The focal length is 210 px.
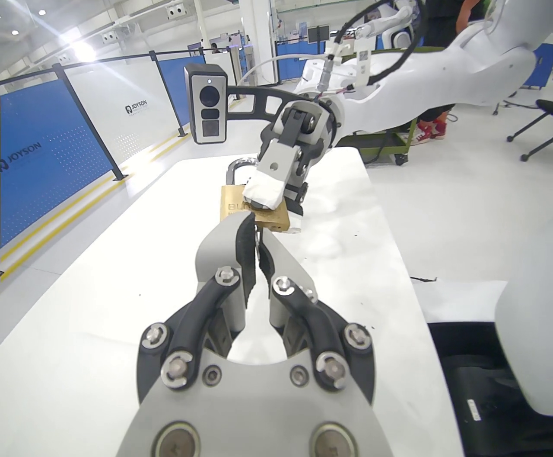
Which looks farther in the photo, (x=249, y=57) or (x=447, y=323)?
(x=249, y=57)

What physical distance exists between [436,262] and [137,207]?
1311 mm

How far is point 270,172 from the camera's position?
13.3 centimetres

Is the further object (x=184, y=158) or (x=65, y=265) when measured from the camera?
(x=184, y=158)

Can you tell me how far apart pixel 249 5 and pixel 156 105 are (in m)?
3.514

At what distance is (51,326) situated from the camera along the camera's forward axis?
0.288 metres

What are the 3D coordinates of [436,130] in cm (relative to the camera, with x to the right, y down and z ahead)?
(179.9, -103.7, 201.2)

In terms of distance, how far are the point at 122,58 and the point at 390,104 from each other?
3.162 meters

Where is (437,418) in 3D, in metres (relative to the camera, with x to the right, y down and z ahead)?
(0.155, 0.166, 0.162)

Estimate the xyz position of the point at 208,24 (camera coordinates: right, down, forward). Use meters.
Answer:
(-1.206, -4.710, 4.420)

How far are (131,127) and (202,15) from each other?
3.874 metres

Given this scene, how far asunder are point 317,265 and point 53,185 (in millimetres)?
2337

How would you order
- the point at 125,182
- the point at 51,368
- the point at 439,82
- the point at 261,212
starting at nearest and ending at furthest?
the point at 261,212
the point at 51,368
the point at 439,82
the point at 125,182

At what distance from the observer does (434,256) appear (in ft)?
3.375

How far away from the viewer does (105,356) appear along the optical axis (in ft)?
0.811

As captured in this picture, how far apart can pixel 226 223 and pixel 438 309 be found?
59.5cm

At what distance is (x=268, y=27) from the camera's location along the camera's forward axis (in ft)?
13.745

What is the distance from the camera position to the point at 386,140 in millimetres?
1736

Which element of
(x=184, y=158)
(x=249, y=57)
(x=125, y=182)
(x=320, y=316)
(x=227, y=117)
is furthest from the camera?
(x=249, y=57)

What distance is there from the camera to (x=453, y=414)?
162 millimetres

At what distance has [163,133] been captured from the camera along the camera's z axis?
112.13 inches

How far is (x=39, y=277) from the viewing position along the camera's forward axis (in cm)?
123.5

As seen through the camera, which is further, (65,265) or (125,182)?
(125,182)
